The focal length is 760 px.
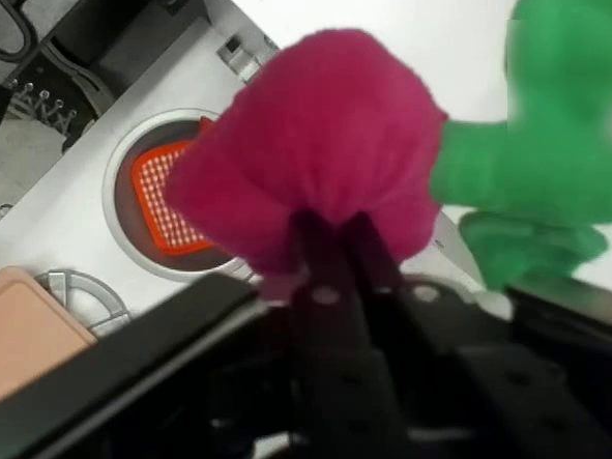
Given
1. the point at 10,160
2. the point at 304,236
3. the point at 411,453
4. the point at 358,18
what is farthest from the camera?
the point at 10,160

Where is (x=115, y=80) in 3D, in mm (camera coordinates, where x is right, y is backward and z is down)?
(-265, -1025, -208)

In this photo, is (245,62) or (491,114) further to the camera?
(245,62)

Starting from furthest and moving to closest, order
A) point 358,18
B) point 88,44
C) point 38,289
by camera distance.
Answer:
point 88,44 → point 38,289 → point 358,18

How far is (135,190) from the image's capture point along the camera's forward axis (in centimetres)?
68.8

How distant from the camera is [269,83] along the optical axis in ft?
0.56

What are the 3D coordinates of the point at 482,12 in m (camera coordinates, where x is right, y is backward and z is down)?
(0.072, -0.324, -0.090)

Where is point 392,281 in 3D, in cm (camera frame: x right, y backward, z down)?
(1.5, -13.7, 0.9)

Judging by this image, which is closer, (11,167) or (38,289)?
(38,289)

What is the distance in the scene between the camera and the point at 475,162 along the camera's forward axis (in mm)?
166

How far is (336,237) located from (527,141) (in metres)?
0.04

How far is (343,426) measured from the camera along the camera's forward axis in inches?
3.60

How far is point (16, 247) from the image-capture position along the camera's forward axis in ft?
2.27

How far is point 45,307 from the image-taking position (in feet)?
2.24

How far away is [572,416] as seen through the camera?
3.82 inches

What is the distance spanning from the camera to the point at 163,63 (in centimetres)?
65.5

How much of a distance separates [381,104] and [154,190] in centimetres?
55.3

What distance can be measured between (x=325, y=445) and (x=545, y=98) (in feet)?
0.35

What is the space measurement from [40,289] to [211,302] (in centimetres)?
60.0

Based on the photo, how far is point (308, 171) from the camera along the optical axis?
161 mm

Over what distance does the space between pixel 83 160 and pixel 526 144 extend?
0.57 meters

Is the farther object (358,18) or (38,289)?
(38,289)

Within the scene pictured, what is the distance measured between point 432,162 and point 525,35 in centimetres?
3.3
